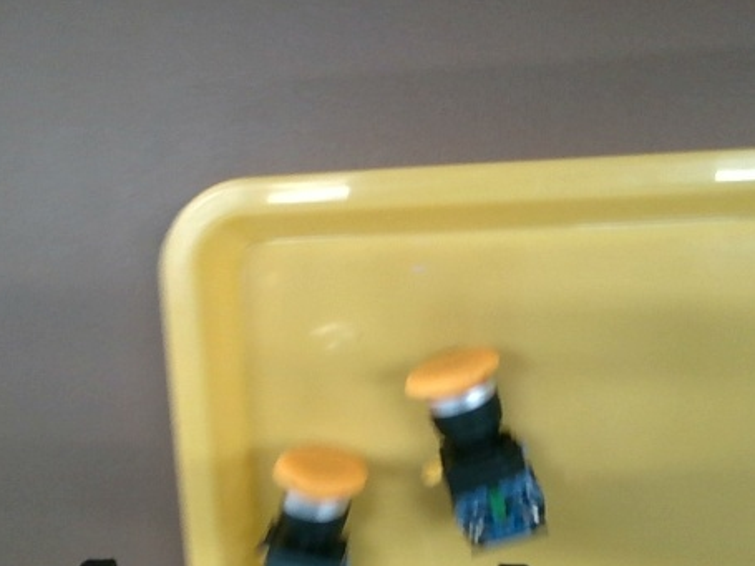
The horizontal direction the orange-yellow cap at (321, 473) must move in the image to reach the yellow tray at (677, 307) is right.
The way the orange-yellow cap at (321, 473) must go, vertically in the frame, to land at the yellow tray at (677, 307) is up.
